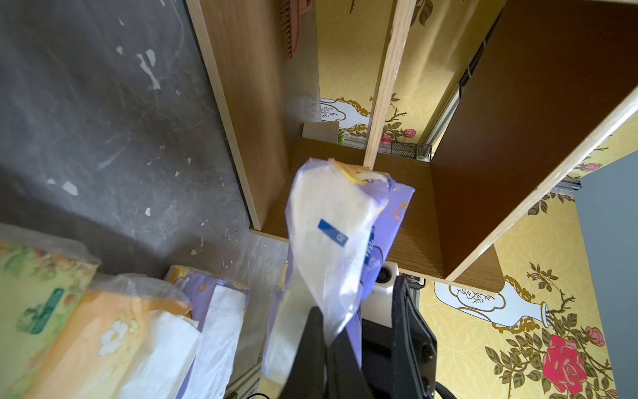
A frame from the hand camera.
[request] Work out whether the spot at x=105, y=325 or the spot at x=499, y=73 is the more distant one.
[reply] the spot at x=499, y=73
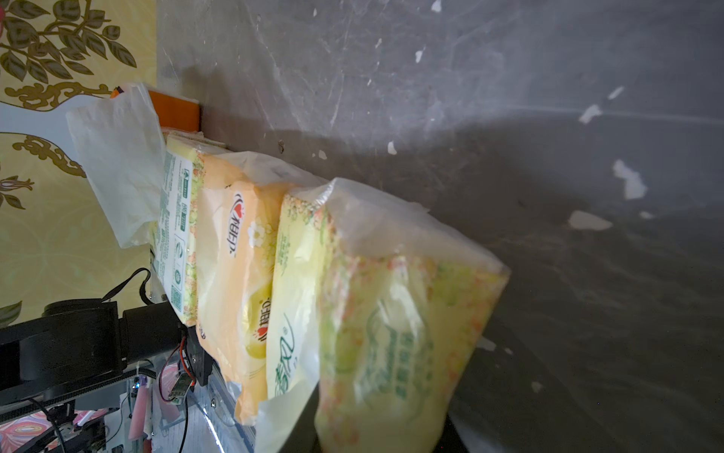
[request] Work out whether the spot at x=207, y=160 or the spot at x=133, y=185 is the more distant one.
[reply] the spot at x=133, y=185
